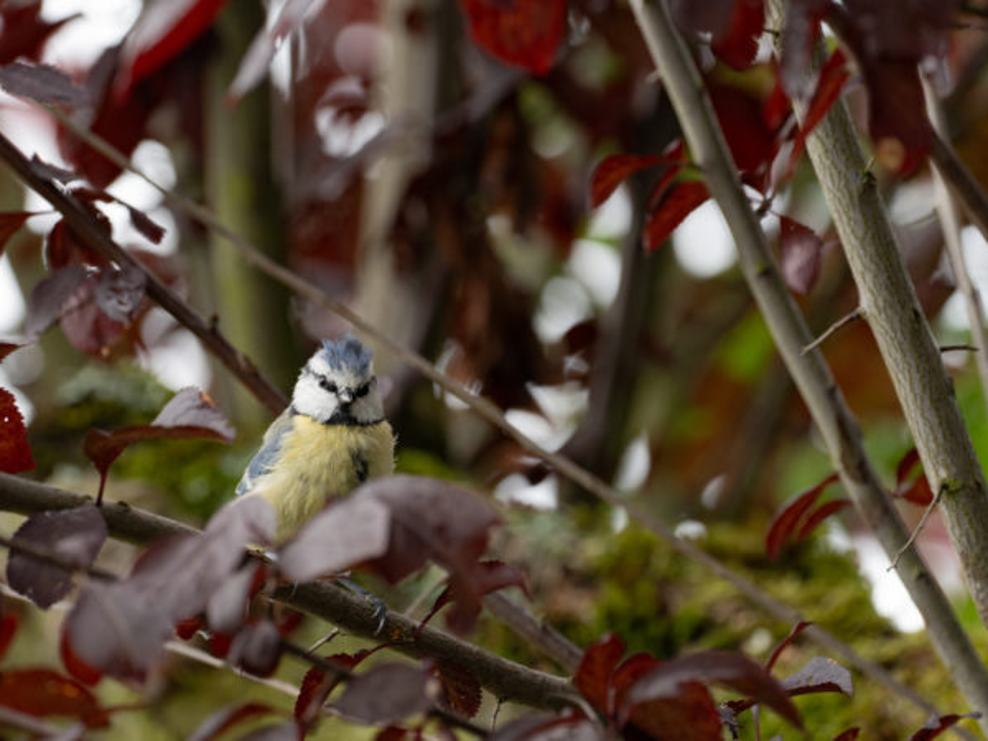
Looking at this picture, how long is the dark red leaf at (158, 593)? The longest side of the dark red leaf at (158, 593) is approximately 5.9 cm.
